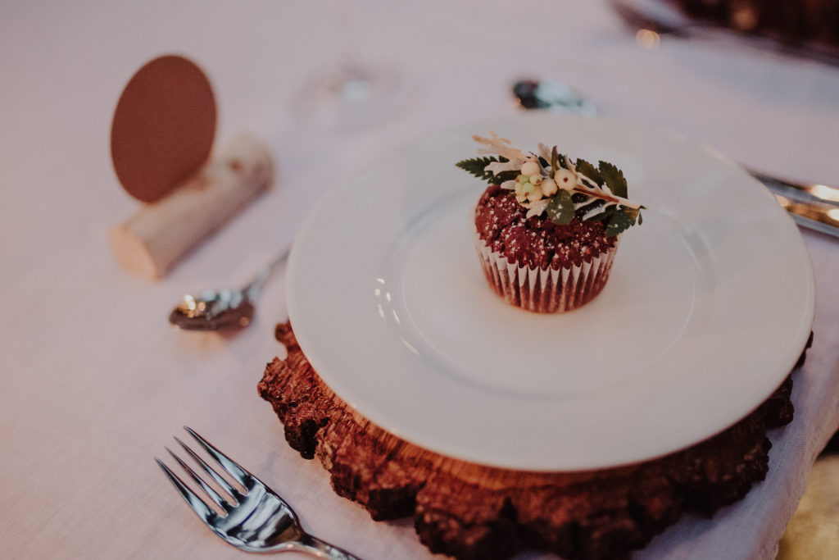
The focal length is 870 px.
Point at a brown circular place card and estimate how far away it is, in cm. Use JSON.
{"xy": [163, 128], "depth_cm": 50.2}
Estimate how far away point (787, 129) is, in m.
0.53
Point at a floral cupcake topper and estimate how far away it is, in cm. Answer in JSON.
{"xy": [557, 184], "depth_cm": 40.3}
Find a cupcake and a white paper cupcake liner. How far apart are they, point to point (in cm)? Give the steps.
Cupcake: at (547, 223), depth ≈ 42.1 cm
White paper cupcake liner: at (545, 280), depth ≈ 42.1 cm
Offset across the image ≈ 2.7 cm
Depth offset = 42.1 − 42.1 = 0.0 cm
Distance = √(offset across the image² + depth offset²) = √(2.7² + 0.0²) = 2.7 cm
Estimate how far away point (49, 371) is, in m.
0.46
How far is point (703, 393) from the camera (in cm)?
36.5
